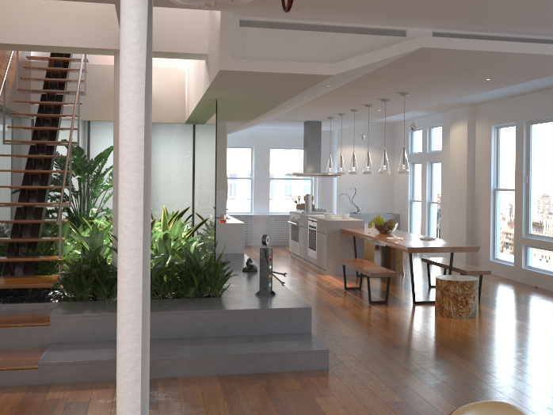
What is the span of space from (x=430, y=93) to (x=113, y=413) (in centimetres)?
566

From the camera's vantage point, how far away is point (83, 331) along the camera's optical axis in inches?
223

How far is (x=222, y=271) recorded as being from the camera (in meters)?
6.73

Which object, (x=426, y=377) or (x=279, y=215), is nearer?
(x=426, y=377)

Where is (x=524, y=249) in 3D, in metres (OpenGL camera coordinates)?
(3.58, -0.60, -9.99)

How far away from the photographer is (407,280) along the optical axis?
10.1m

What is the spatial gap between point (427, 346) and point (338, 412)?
1.96 m

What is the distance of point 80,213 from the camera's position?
9.28 metres

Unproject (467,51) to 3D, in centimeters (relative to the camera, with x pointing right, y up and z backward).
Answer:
(157, 129, -569)

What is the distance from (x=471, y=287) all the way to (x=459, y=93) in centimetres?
250

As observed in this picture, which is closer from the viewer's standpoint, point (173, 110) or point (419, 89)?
point (419, 89)

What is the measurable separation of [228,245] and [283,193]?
553cm

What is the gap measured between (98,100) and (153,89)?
80cm

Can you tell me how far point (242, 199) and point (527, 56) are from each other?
10084mm

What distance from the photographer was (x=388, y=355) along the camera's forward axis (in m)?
5.84

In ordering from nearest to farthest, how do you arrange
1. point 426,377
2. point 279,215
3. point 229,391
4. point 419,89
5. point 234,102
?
1. point 229,391
2. point 426,377
3. point 234,102
4. point 419,89
5. point 279,215

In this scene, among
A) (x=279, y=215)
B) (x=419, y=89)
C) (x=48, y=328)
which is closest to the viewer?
(x=48, y=328)

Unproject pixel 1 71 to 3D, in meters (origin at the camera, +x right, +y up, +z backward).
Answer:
(-3.14, 1.56, -8.20)

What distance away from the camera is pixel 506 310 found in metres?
7.81

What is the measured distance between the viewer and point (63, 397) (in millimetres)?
4744

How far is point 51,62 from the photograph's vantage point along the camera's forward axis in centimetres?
943

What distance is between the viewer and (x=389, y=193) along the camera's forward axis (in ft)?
50.4

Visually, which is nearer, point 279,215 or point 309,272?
point 309,272
